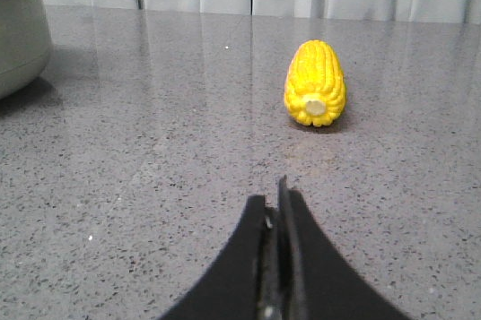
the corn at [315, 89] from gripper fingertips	24.3 cm
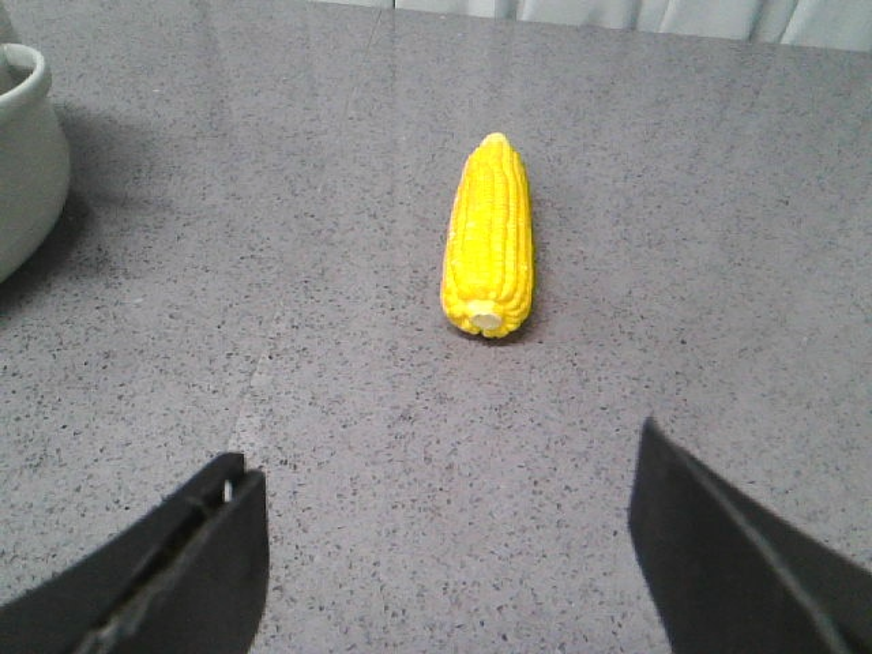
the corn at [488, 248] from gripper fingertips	26.4 cm
